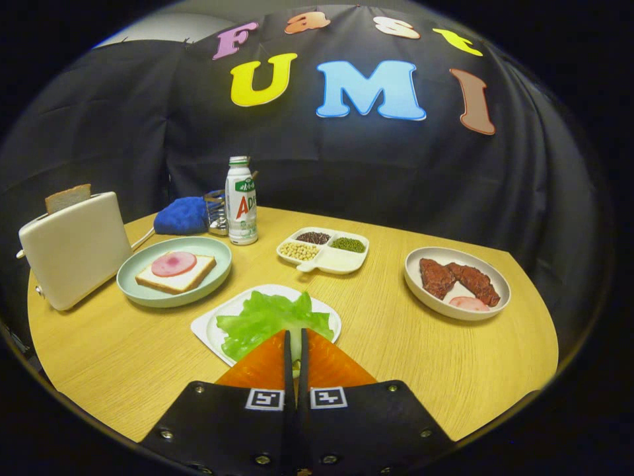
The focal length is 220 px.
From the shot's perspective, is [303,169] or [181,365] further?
[303,169]

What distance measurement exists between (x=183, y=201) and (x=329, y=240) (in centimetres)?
43.6

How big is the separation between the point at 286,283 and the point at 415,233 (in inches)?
15.84

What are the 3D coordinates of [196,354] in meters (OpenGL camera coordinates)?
(-0.128, -0.144, -0.175)

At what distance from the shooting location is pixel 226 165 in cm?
81.7

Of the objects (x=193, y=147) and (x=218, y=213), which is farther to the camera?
(x=193, y=147)

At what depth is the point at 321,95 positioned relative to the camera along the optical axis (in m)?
0.589

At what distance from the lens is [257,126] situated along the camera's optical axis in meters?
0.708

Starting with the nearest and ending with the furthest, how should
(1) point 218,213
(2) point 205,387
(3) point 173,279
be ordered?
1. (2) point 205,387
2. (3) point 173,279
3. (1) point 218,213

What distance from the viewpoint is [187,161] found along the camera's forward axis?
34.70 inches

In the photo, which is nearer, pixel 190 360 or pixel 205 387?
pixel 205 387

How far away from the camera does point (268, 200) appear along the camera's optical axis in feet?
2.687

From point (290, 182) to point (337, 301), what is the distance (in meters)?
0.586

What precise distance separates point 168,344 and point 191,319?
53 mm

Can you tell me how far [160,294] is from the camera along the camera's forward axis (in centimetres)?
24.7

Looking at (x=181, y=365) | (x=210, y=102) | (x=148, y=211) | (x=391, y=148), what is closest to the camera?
(x=181, y=365)

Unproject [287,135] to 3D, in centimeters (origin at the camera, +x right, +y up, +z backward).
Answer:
(-9.6, 41.9, -68.9)

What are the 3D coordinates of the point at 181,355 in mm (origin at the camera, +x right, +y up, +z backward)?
(-145, -147, -168)

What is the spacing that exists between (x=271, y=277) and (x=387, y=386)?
0.971 feet

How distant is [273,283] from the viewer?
326 mm

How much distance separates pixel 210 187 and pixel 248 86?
0.559 meters

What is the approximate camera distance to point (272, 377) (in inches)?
3.08

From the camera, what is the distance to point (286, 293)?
285 millimetres
